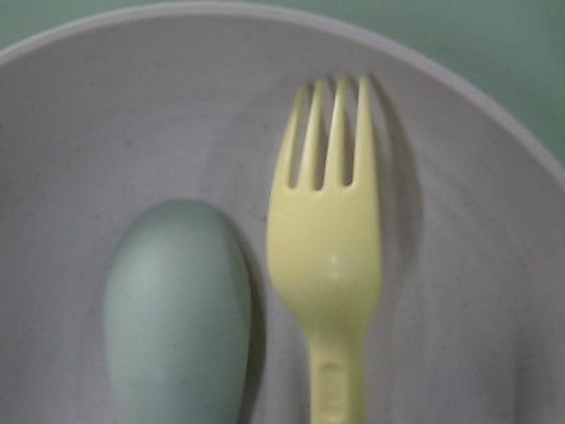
I'd like the distance from the camera to point 558,77.
1. 25.7 centimeters
2. 15.9 centimeters
-> 2.
Find out if point 289,125 is farther than 30 centimeters from the camera
1. Yes
2. No
-> 2.
Give the depth of point 480,360 relative to the camera.
1. 3.3 centimeters
2. 15.3 centimeters
3. 33.1 centimeters
4. 7.1 centimeters
-> 2.
